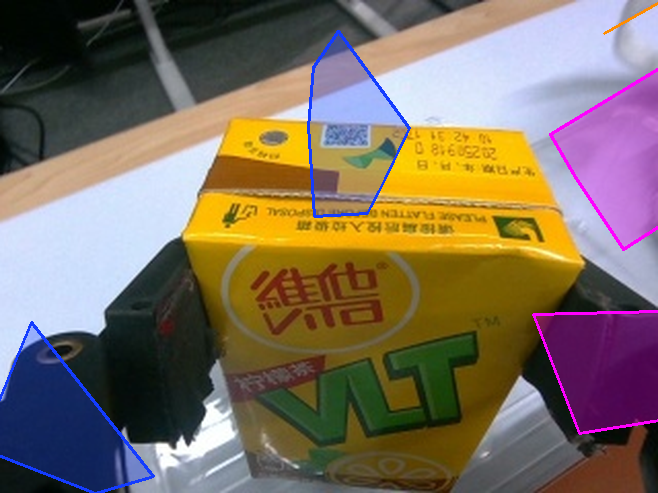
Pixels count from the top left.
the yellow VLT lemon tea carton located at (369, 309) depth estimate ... 85 mm.
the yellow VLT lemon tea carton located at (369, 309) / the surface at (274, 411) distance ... 51 mm.
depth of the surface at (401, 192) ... 85 mm.
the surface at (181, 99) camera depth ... 1387 mm.
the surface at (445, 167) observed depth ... 91 mm.
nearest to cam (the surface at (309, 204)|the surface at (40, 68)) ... The surface at (309, 204).
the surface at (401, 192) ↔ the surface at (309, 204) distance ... 18 mm.
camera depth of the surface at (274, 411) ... 118 mm.
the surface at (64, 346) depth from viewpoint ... 67 mm.
